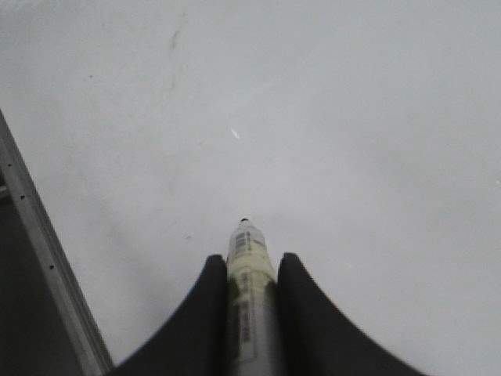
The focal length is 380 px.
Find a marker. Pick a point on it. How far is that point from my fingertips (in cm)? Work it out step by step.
Where the fingertips would meet: pixel (255, 283), depth ≈ 11.7 cm
Marker: pixel (254, 352), depth ≈ 7.7 cm
Forward = object depth − fingertip depth = 7.7 − 11.7 = -4.0 cm
Right of the fingertips ≈ 0.0 cm
Down from the fingertips ≈ 0.3 cm
Distance = √(forward² + right² + down²) = √((-4.0)² + 0.0² + 0.3²) = 4.0 cm
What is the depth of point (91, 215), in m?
0.253
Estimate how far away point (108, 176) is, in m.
0.253
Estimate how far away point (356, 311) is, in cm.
16.7
